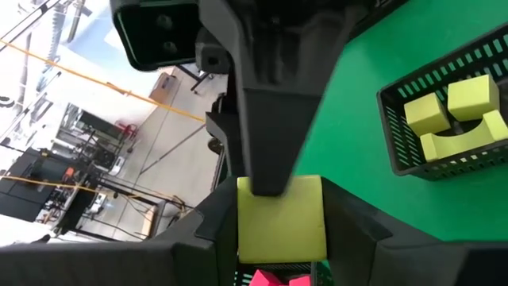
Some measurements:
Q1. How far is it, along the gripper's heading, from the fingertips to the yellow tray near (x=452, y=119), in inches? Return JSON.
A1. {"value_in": 6.2}

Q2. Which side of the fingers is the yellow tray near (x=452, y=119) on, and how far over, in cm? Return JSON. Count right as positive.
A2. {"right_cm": 19.1}

